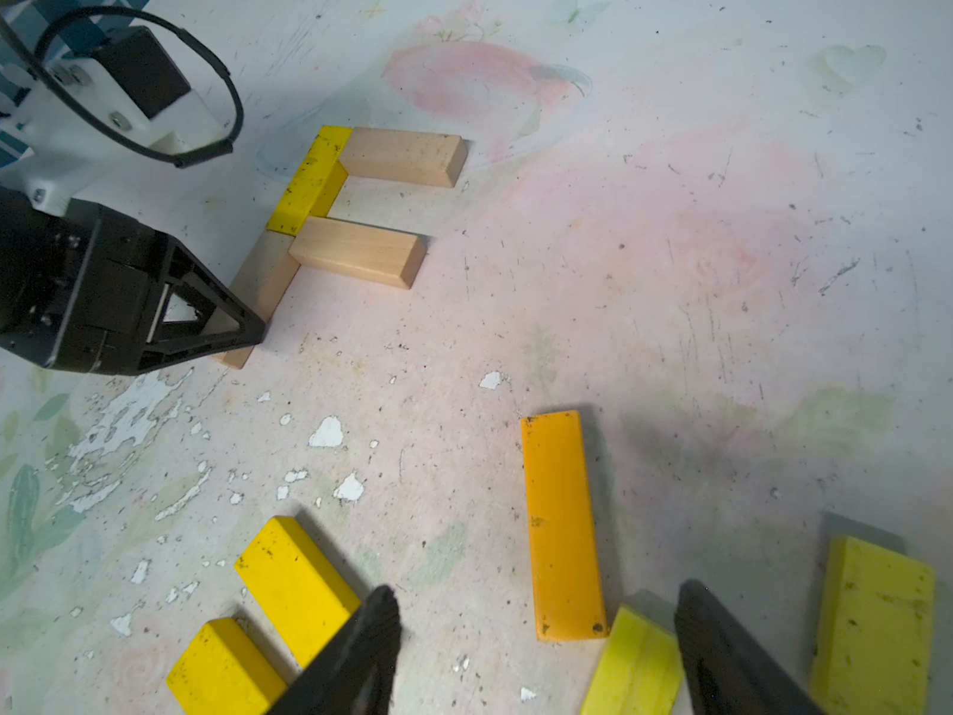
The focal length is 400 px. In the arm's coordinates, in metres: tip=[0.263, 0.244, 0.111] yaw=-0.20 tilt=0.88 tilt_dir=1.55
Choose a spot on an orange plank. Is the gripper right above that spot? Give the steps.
Orange plank: pixel (563, 527)
Where the gripper would land: (570, 577)
Gap right in the picture ≈ -0.003 m
Gap up in the picture ≈ 0.020 m
Picture right, in the arm's axes = (cos(yaw), sin(yaw)) = (cos(-0.20), sin(-0.20)) = (0.980, -0.199)
Picture up, in the arm's axes = (-sin(yaw), cos(yaw)) = (0.199, 0.980)
Move = gap right * picture right + gap up * picture up = -0.003 * (0.980, -0.199) + 0.020 * (0.199, 0.980) = (0.001, 0.020) m
New position = tip + move = (0.263, 0.244) + (0.001, 0.020) = (0.264, 0.264) m
Length of the move = sqrt(0.001^2 + 0.020^2) = 0.02002 m
Lined up (within 0.02 m)? 0.02002 >= 0.02, so no
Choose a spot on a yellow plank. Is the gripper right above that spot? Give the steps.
Yellow plank: pixel (311, 179)
Where the gripper would land: (570, 577)
Gap right in the picture ≈ -0.178 m
Gap up in the picture ≈ 0.240 m
Picture right, in the arm's axes = (cos(yaw), sin(yaw)) = (cos(-0.20), sin(-0.20)) = (0.980, -0.199)
Picture up, in the arm's axes = (-sin(yaw), cos(yaw)) = (0.199, 0.980)
Move = gap right * picture right + gap up * picture up = -0.178 * (0.980, -0.199) + 0.240 * (0.199, 0.980) = (-0.127, 0.271) m
New position = tip + move = (0.263, 0.244) + (-0.127, 0.271) = (0.136, 0.515) m
Length of the move = sqrt((-0.127)^2 + 0.271^2) = 0.299 m
Lined up (within 0.02 m)? 0.299 >= 0.02, so no
